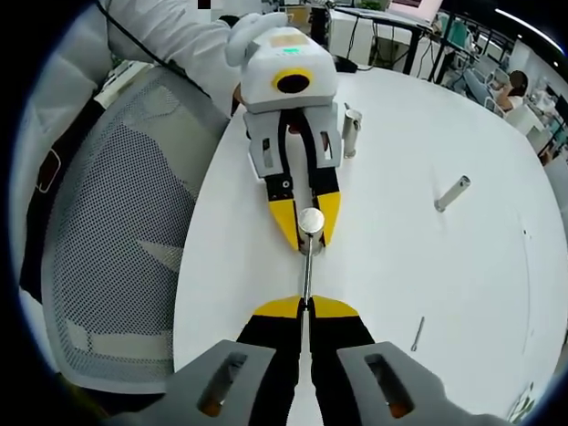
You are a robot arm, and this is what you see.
The distance from the camera to the spot at pixel [199, 140] is 27 centimeters.
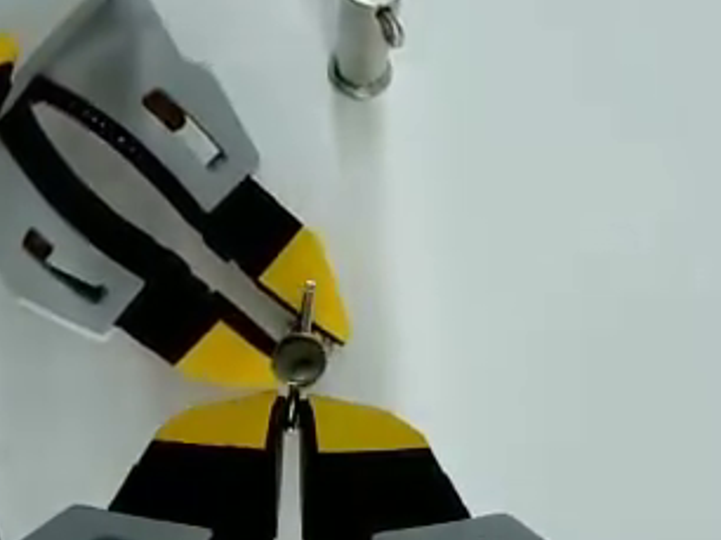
The distance from the camera to the spot at pixel [448, 317] is 19 centimeters.
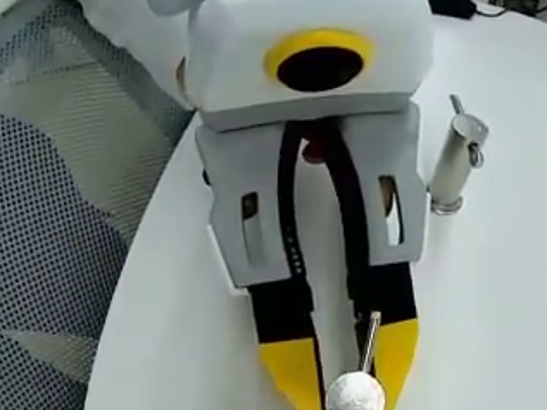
The distance from the camera to the spot at pixel [88, 338] is 22 centimeters.
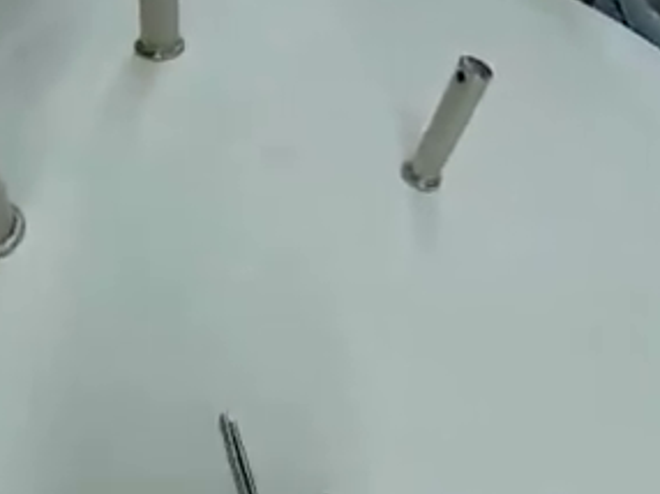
The distance from the camera to the spot at pixel [139, 409] is 13 centimeters.
